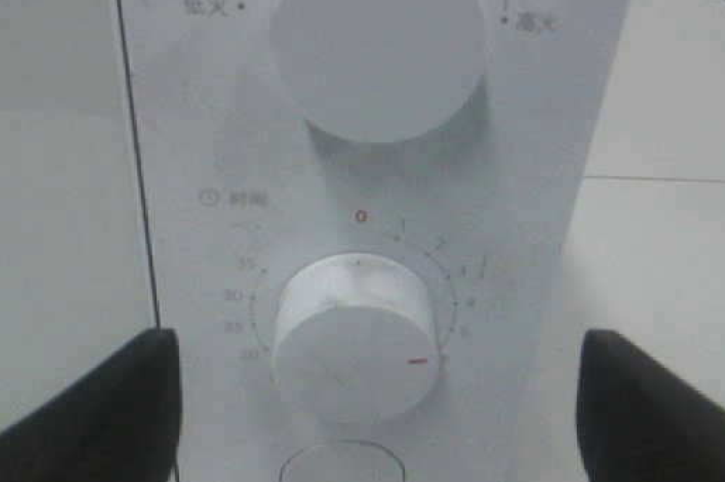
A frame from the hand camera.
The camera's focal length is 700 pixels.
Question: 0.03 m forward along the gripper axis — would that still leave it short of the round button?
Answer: Yep.

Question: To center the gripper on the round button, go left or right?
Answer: Left.

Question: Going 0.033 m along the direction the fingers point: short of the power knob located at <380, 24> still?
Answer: Nope.

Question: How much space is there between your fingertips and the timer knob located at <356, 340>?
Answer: ~0.030 m.

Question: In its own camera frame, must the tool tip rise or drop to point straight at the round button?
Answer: Down.

